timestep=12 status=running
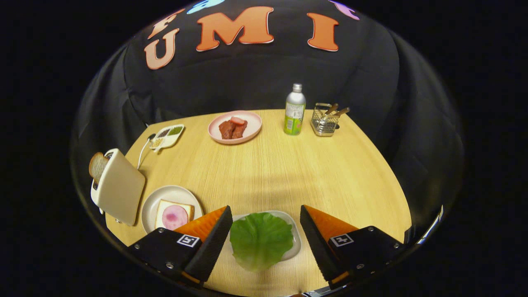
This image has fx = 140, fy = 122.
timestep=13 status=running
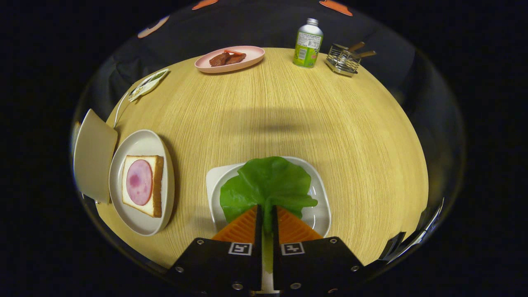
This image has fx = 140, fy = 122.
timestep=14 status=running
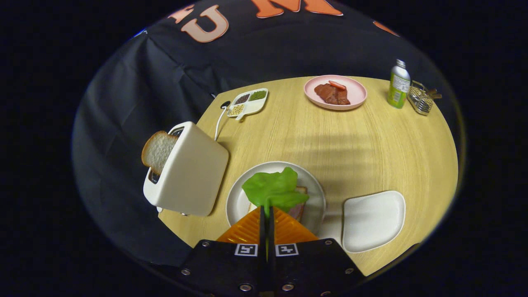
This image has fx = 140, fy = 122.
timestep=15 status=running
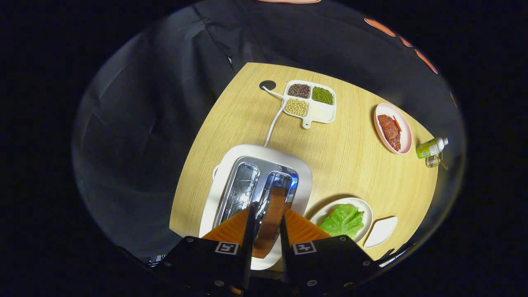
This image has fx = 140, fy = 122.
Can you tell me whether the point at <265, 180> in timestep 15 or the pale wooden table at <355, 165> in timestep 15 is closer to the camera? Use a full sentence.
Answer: When the point at <265, 180> in timestep 15 and the pale wooden table at <355, 165> in timestep 15 are compared by distance to the camera, the closer is the point at <265, 180> in timestep 15.
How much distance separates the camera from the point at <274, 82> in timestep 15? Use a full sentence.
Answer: The point at <274, 82> in timestep 15 appears at a camera distance of 40.3 cm.
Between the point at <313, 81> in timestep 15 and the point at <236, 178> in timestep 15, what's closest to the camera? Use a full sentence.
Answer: Of the point at <313, 81> in timestep 15 and the point at <236, 178> in timestep 15, the shallower in depth is the point at <236, 178> in timestep 15.
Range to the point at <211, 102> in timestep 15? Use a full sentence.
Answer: Looking through the camera, the point at <211, 102> in timestep 15 is about 76.1 cm away.
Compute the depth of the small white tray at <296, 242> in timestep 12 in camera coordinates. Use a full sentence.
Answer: Measured from the camera, the small white tray at <296, 242> in timestep 12 is 20.1 cm away.
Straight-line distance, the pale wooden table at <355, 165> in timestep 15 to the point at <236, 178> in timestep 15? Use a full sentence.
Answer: The estimated distance from the point at <236, 178> in timestep 15 to the pale wooden table at <355, 165> in timestep 15 is 30.8 cm.
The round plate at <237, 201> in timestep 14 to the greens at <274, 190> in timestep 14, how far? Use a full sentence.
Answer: The vector from the round plate at <237, 201> in timestep 14 to the greens at <274, 190> in timestep 14 has a length of 14.8 cm.
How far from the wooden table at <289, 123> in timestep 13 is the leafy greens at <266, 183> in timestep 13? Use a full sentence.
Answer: The Euclidean distance from the leafy greens at <266, 183> in timestep 13 to the wooden table at <289, 123> in timestep 13 measures 11.1 cm.
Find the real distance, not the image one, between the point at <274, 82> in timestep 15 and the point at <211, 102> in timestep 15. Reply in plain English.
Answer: Straight-line distance, the point at <274, 82> in timestep 15 to the point at <211, 102> in timestep 15: 53.6 cm.
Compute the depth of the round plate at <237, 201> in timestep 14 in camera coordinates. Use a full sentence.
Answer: The camera sees the round plate at <237, 201> in timestep 14 at a depth of 26.8 cm.
